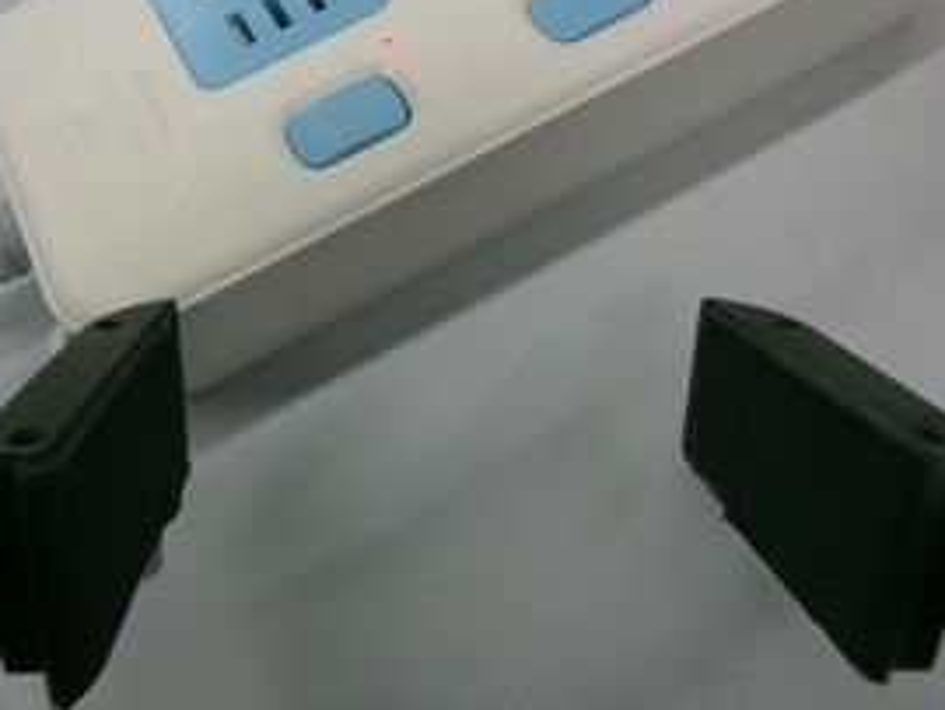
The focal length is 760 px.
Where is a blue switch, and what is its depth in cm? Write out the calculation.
Location: (355, 117)
Edge pixels: (292, 148), (398, 95)
Apparent size = √((398 − 292)² + (148 − 95)²) = 119 px
Physical size ≈ 1.8 cm
Depth = focal length × physical size / apparent size = 760 × 1.8 / 119 = 11.5 cm
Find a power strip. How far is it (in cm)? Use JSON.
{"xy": [386, 57], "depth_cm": 11.8}
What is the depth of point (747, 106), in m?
0.140
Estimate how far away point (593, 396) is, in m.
0.121
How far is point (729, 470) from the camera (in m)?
0.089
